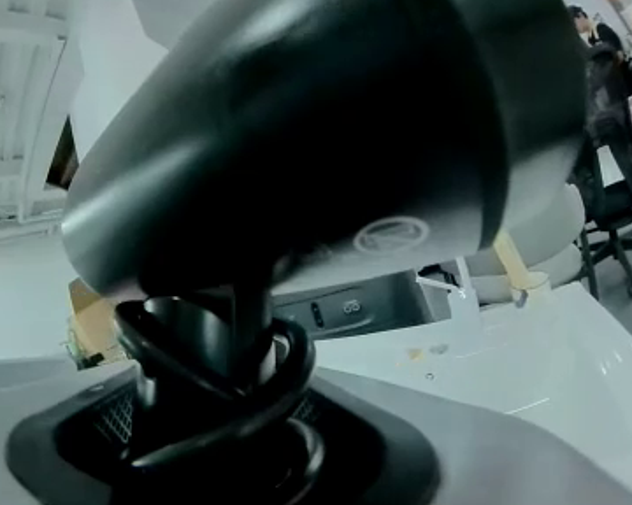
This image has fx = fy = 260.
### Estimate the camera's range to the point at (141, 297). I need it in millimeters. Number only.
83

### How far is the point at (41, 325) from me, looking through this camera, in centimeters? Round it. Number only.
230

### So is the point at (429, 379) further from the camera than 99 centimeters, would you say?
No

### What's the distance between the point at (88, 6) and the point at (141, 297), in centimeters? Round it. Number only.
159

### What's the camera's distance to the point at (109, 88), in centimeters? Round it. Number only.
66

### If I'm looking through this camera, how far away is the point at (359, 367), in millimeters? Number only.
640

